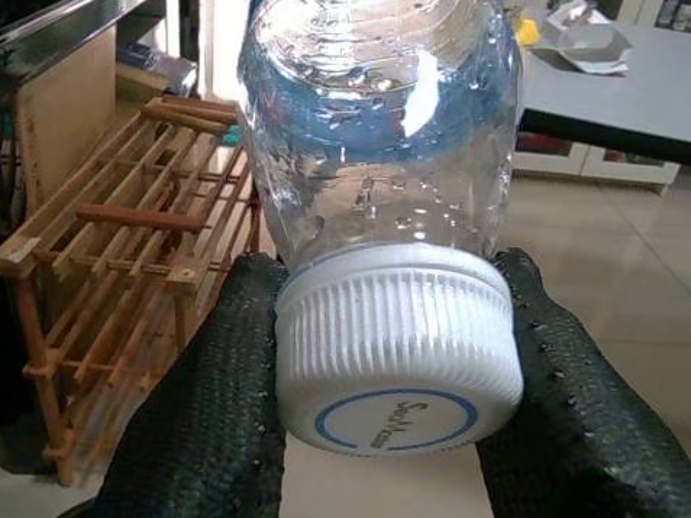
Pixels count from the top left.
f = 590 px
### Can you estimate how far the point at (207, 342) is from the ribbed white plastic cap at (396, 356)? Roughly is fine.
The vector from the ribbed white plastic cap at (396, 356) to the point at (207, 342) has a length of 2 centimeters.

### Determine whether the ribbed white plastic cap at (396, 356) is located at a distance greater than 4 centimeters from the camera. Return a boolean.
True

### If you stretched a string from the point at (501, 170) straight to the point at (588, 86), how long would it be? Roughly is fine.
The distance separating the point at (501, 170) and the point at (588, 86) is roughly 63 centimeters.

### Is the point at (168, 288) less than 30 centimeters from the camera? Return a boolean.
False

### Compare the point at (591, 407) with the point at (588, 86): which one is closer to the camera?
Looking at the point at (591, 407) and the point at (588, 86), the camera sits closer to the point at (591, 407).

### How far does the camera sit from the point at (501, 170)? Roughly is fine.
The point at (501, 170) is at a depth of 10 centimeters.

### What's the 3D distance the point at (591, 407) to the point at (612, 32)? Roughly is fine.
The vector from the point at (591, 407) to the point at (612, 32) has a length of 76 centimeters.

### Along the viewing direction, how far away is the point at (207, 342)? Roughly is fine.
The estimated depth of the point at (207, 342) from the camera is 7 centimeters.

